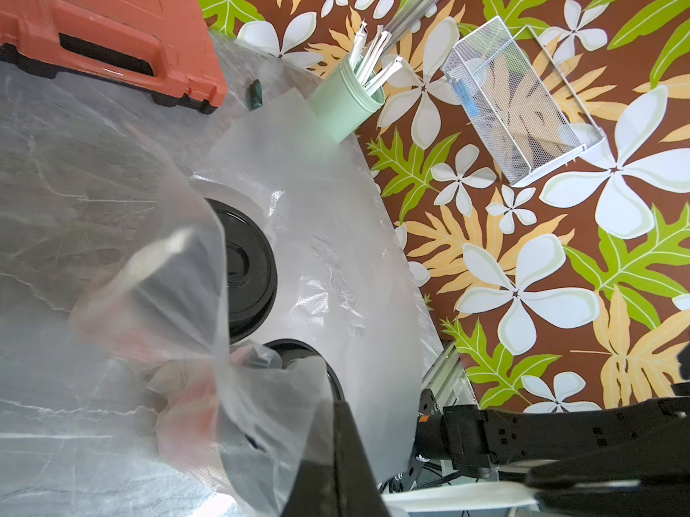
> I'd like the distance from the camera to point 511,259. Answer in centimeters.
Point 511,259 sits about 67.1 cm away.
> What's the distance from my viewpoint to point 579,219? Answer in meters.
It's about 0.591 m away.
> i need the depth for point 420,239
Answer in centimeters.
Depth: 78.9 cm.
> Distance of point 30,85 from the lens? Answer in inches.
The depth is 10.7 in.
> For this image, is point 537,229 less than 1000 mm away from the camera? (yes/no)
yes
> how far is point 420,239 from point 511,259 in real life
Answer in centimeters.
Somewhere around 21.3 cm.
